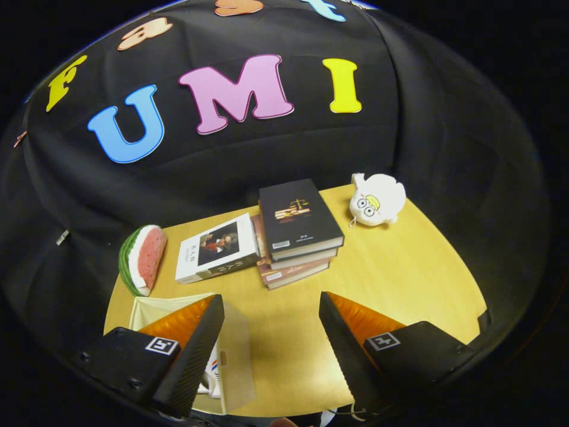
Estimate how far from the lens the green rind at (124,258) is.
Around 0.431 meters.
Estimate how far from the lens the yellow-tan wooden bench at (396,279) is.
Around 0.395 meters.
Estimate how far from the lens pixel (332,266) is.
Around 0.473 meters.
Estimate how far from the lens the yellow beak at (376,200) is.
Around 0.512 meters.
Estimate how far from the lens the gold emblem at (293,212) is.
Around 0.487 meters.
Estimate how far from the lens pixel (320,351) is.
Around 0.296 meters.
